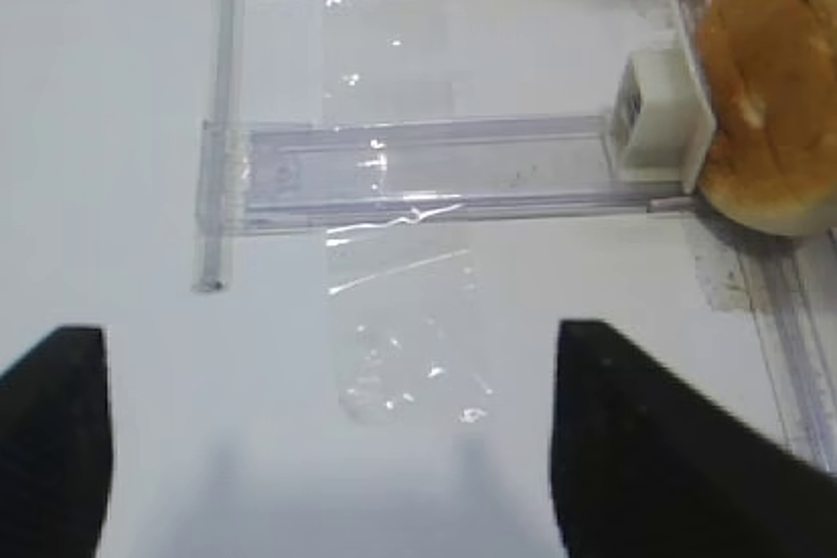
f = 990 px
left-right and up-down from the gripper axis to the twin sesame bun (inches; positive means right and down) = [+5.0, -0.3]
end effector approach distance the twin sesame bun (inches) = 5.4
